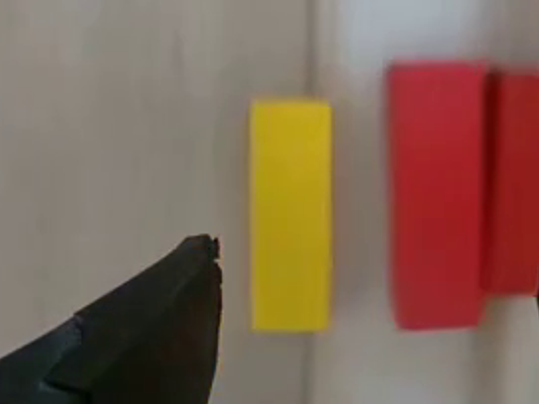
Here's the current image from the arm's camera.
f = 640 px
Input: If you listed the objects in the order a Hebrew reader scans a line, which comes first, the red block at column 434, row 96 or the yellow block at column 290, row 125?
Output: the red block
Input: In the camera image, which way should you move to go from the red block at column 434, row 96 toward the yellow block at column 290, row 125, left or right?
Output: left
